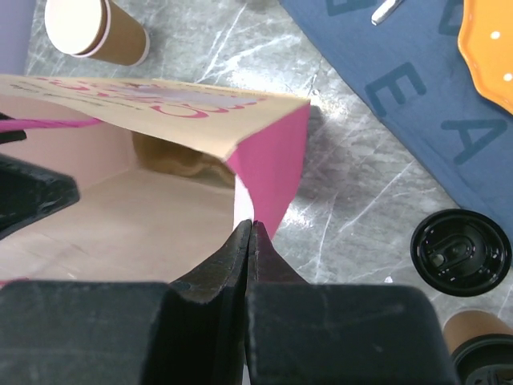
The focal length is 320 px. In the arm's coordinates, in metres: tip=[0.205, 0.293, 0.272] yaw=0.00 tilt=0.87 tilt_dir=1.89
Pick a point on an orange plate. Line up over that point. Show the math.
Orange plate: at (485, 39)
Spot straight below the gripper: (334, 193)
Error right in the picture ≈ 0.153 m
Error up in the picture ≈ 0.162 m
Picture right, in the arm's axes = (cos(yaw), sin(yaw)) = (cos(0.00), sin(0.00)) = (1.000, 0.000)
Picture up, in the arm's axes = (-sin(yaw), cos(yaw)) = (0.000, 1.000)
Move = error right × picture right + error up × picture up = 0.153 × (1.000, 0.000) + 0.162 × (0.000, 1.000) = (0.153, 0.162) m
New position = tip + move = (0.205, 0.293) + (0.153, 0.162) = (0.358, 0.455) m
Distance to move = √(0.153² + 0.162²) = 0.223 m
Lined up to begin with (within 0.02 m)? 0.223 ≥ 0.02, so no
